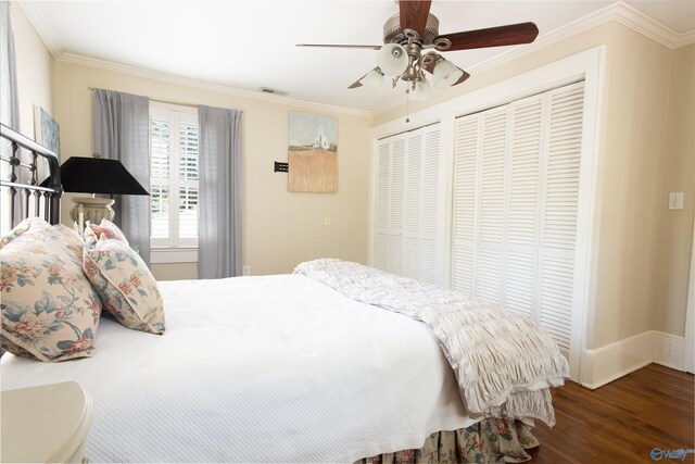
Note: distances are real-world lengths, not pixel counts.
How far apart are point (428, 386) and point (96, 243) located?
1.42 meters

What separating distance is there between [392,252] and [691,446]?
2.98 m

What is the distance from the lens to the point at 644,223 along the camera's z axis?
2.65 metres

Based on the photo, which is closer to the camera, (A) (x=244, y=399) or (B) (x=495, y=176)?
(A) (x=244, y=399)

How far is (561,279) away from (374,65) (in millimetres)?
2374

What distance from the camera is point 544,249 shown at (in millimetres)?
2727

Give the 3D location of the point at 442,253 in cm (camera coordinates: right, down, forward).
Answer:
(96, 22, 360)

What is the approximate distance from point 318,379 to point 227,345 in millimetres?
352

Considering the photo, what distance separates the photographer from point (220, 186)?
3.80m

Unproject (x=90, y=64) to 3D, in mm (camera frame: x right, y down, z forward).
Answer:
(-2337, -1522, 3234)

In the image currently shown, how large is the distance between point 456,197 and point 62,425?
341 centimetres

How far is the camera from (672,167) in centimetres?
269

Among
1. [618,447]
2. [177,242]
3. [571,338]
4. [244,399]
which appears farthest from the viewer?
[177,242]

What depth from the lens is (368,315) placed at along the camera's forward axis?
1.66m

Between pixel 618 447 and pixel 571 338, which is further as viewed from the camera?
pixel 571 338

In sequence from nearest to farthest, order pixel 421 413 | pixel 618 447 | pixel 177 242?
pixel 421 413, pixel 618 447, pixel 177 242

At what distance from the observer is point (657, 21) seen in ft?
7.98

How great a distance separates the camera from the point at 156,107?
3.55 m

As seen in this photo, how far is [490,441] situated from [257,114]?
12.2ft

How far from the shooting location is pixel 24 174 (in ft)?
7.57

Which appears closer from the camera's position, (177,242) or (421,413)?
(421,413)

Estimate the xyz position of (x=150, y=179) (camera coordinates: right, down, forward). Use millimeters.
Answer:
(-1964, -520, 3543)

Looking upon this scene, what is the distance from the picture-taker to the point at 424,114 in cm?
382
